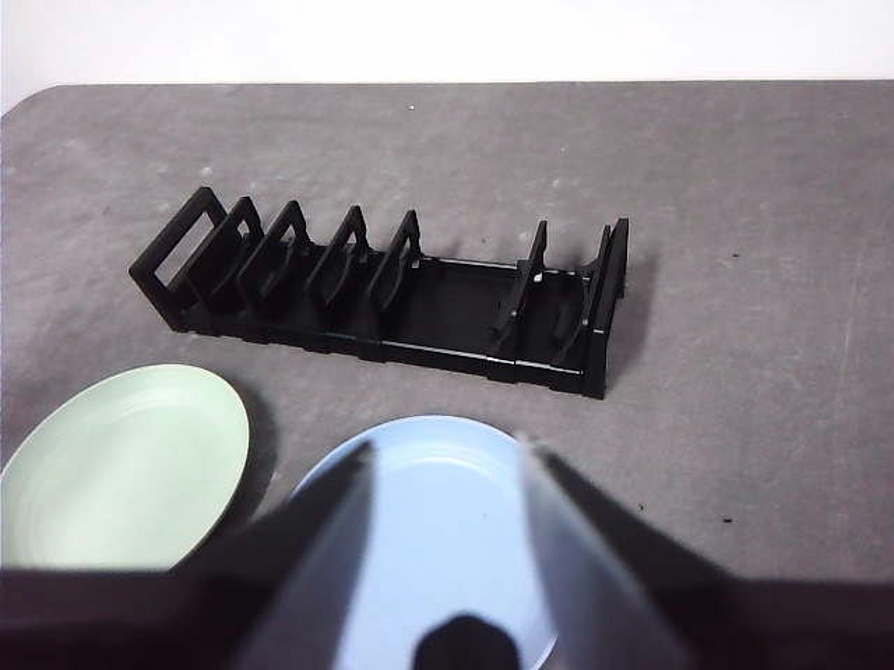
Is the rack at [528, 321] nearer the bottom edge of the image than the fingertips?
no
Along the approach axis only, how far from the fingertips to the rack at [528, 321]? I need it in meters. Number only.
0.373
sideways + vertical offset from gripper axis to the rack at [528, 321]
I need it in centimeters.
right by 5.9, then down by 10.7
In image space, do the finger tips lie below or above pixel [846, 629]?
above
